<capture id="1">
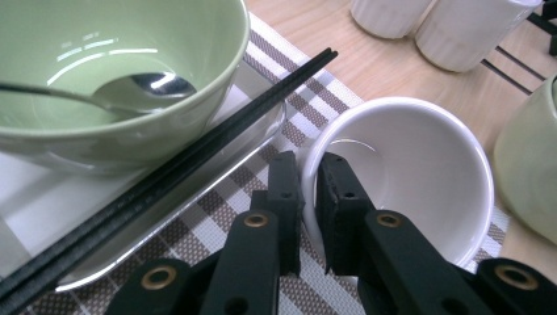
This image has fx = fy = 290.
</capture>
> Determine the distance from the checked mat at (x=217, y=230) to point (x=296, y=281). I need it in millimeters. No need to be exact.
46mm.
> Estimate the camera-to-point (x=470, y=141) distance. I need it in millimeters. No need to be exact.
103mm.
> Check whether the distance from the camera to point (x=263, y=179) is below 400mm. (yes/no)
Yes.
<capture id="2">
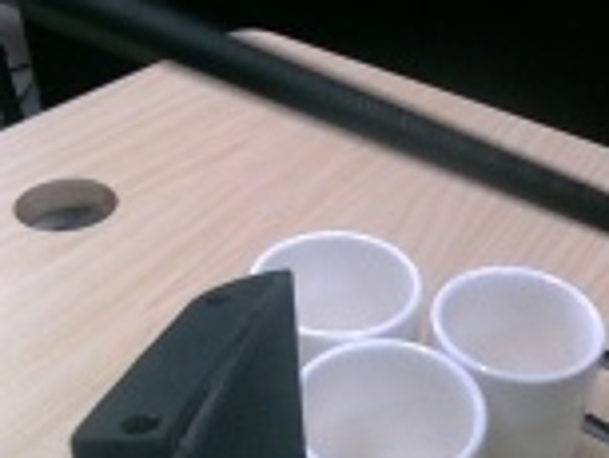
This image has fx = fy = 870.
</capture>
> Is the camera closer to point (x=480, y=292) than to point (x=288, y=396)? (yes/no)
No.
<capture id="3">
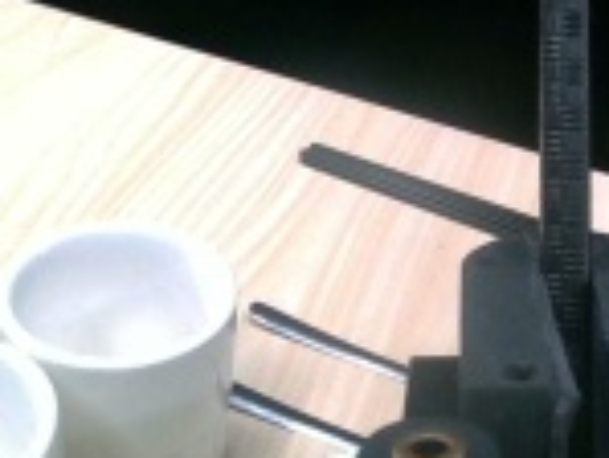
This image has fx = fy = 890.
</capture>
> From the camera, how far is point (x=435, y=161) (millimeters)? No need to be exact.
474mm.
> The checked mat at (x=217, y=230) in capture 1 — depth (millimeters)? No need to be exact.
142mm.
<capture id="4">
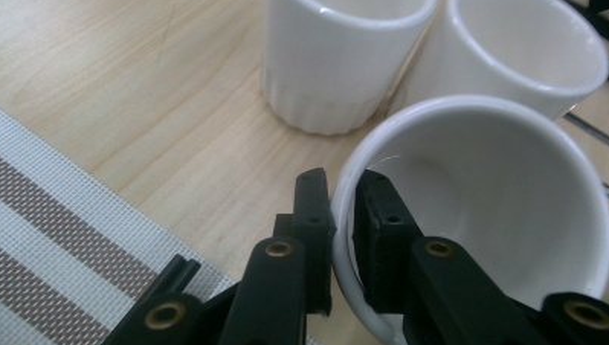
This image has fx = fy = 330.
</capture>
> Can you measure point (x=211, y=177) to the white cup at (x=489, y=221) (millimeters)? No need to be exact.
117mm.
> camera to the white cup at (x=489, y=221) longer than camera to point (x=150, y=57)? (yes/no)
No.
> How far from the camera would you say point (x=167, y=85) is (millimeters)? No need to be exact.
164mm.
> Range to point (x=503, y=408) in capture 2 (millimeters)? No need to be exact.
283mm.
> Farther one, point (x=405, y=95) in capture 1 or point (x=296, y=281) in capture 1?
Point (x=405, y=95) in capture 1.
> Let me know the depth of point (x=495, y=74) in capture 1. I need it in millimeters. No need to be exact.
276mm.
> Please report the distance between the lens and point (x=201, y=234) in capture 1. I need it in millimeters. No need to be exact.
140mm.
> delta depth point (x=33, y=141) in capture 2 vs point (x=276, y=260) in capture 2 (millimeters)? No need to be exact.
200mm.
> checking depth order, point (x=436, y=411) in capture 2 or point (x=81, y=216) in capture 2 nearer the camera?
Point (x=436, y=411) in capture 2.
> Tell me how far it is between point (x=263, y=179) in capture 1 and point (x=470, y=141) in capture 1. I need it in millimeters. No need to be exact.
100mm.
